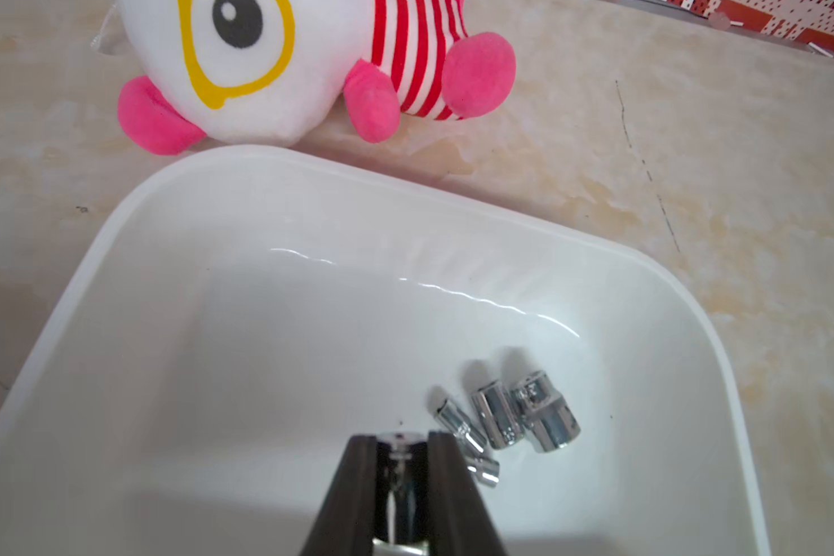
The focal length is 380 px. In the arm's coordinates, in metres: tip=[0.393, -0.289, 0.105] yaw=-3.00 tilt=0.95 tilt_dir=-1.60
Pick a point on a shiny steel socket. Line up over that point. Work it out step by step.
Shiny steel socket: pixel (399, 485)
Where the gripper would land: (399, 454)
Gap right in the picture ≈ -0.004 m
Gap up in the picture ≈ -0.006 m
Picture right, in the arm's axes = (cos(yaw), sin(yaw)) = (cos(-3.00), sin(-3.00)) = (-0.990, -0.141)
Picture up, in the arm's axes = (-sin(yaw), cos(yaw)) = (0.141, -0.990)
Move = gap right × picture right + gap up × picture up = -0.004 × (-0.990, -0.141) + (-0.006) × (0.141, -0.990) = (0.003, 0.007) m
Target = tip + move = (0.393, -0.289) + (0.003, 0.007) = (0.396, -0.282) m
Distance to move = √(0.003² + 0.007²) = 0.008 m
Lined up before moving (within 0.02 m)? 0.008 < 0.02, so yes
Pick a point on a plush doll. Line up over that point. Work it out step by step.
Plush doll: pixel (297, 22)
Where the gripper would land: (399, 454)
Gap right in the picture ≈ -0.043 m
Gap up in the picture ≈ 0.162 m
Picture right, in the arm's axes = (cos(yaw), sin(yaw)) = (cos(-3.00), sin(-3.00)) = (-0.990, -0.141)
Picture up, in the arm's axes = (-sin(yaw), cos(yaw)) = (0.141, -0.990)
Move = gap right × picture right + gap up × picture up = -0.043 × (-0.990, -0.141) + 0.162 × (0.141, -0.990) = (0.065, -0.154) m
Target = tip + move = (0.393, -0.289) + (0.065, -0.154) = (0.458, -0.443) m
Distance to move = √(0.065² + (-0.154)²) = 0.167 m
Lined up before moving (within 0.02 m)? 0.167 ≥ 0.02, so no
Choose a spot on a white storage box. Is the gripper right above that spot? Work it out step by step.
White storage box: pixel (262, 156)
Where the gripper would land: (399, 454)
Gap right in the picture ≈ -0.049 m
Gap up in the picture ≈ 0.097 m
Picture right, in the arm's axes = (cos(yaw), sin(yaw)) = (cos(-3.00), sin(-3.00)) = (-0.990, -0.141)
Picture up, in the arm's axes = (-sin(yaw), cos(yaw)) = (0.141, -0.990)
Move = gap right × picture right + gap up × picture up = -0.049 × (-0.990, -0.141) + 0.097 × (0.141, -0.990) = (0.062, -0.089) m
Target = tip + move = (0.393, -0.289) + (0.062, -0.089) = (0.455, -0.378) m
Distance to move = √(0.062² + (-0.089)²) = 0.108 m
Lined up (within 0.02 m)? 0.108 ≥ 0.02, so no
